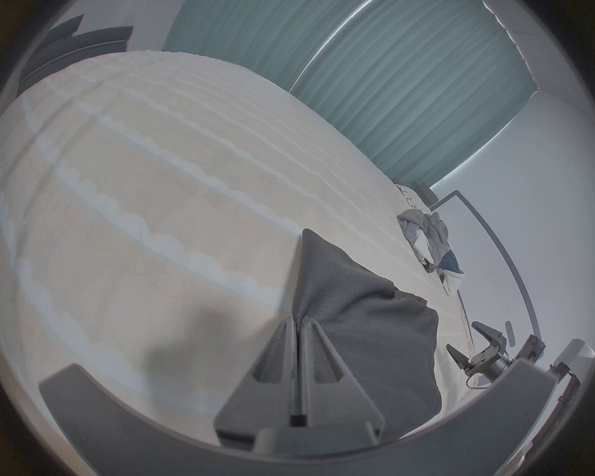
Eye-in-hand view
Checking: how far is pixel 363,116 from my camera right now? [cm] Looks like 114.8 cm.
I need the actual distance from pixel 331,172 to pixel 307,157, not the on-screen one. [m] Roughly 0.066 m in a straight line.
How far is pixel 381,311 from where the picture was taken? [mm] It's roughly 159 mm from the lens.
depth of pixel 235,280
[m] Somewhere near 0.105 m.
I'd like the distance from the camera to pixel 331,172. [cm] It's roughly 33.8 cm from the lens.
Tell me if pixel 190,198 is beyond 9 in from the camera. no
